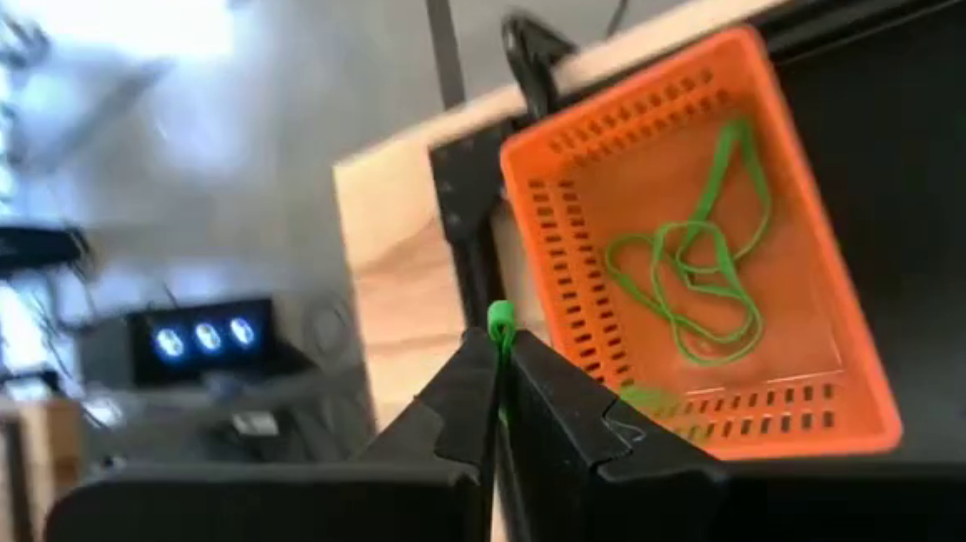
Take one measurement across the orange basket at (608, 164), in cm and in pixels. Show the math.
True size ≈ 12.0 cm
Edge pixels: (551, 333), (832, 230)
Size in pixels = √((832 - 551)² + (333 - 230)²) = 299 px
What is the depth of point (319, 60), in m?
1.655
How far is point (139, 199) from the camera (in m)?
2.517
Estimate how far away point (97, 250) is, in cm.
285.7
